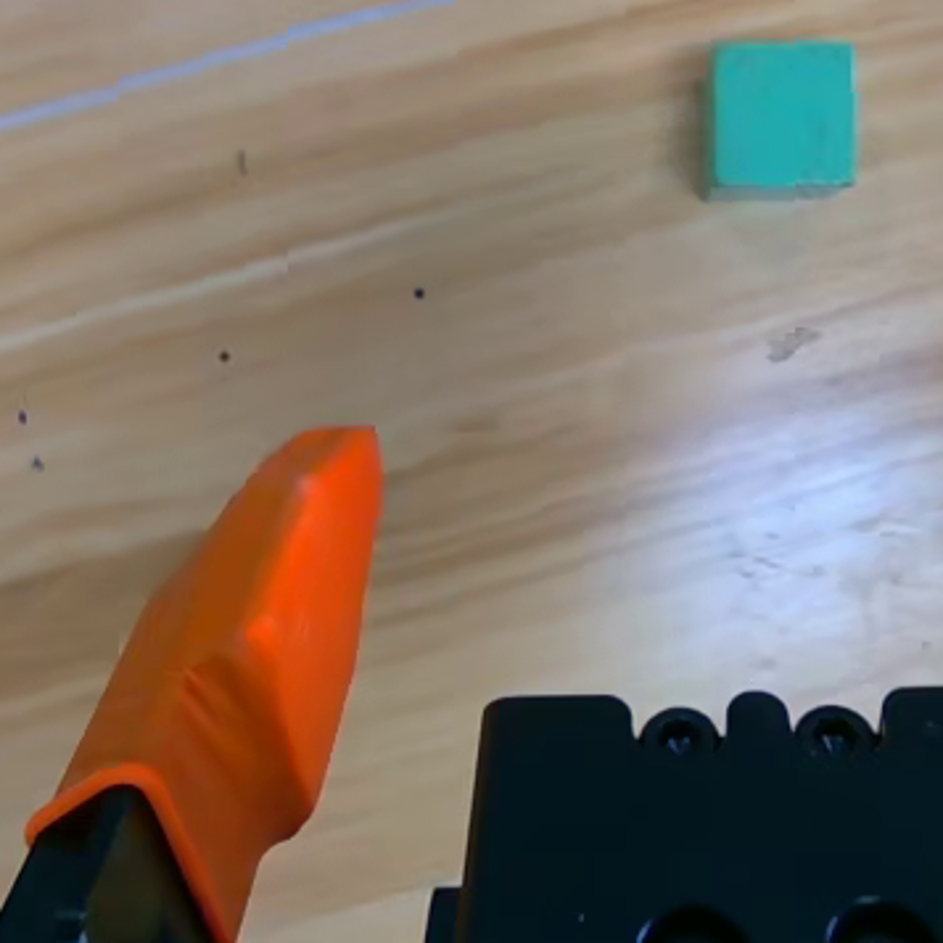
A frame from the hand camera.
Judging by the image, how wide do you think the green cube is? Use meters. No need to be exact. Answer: It measures about 0.04 m.
